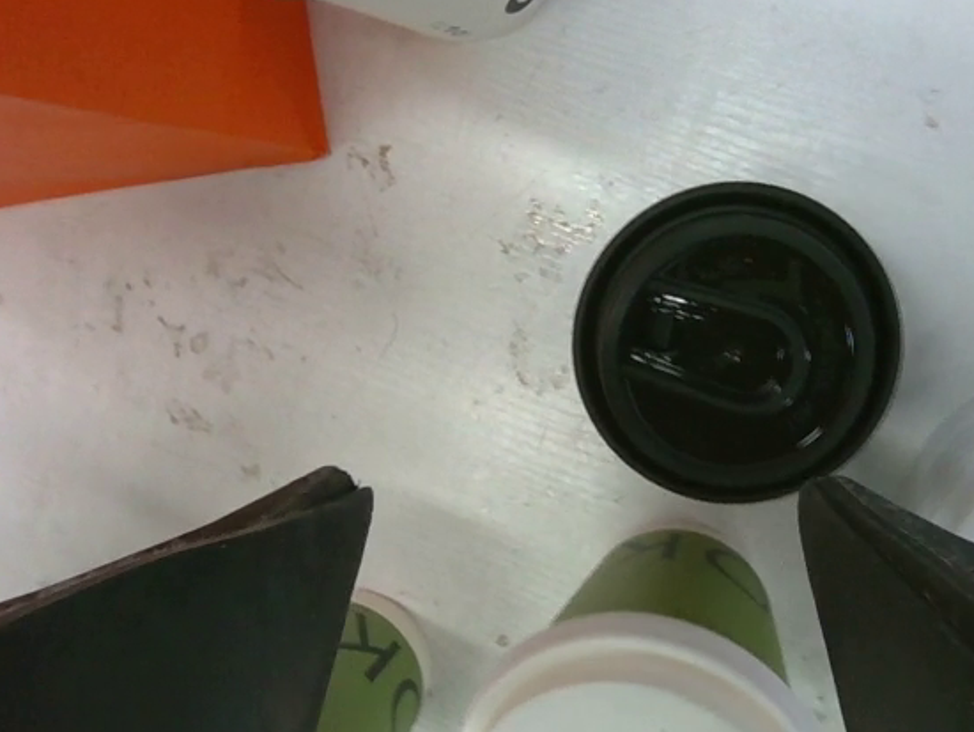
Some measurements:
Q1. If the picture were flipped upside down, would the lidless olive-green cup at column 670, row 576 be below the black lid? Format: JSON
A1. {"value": "no"}

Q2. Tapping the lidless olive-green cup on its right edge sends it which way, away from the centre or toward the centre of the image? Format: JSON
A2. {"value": "toward the centre"}

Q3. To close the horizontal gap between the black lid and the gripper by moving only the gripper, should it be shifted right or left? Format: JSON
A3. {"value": "right"}

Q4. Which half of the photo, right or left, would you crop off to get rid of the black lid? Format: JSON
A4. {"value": "right"}

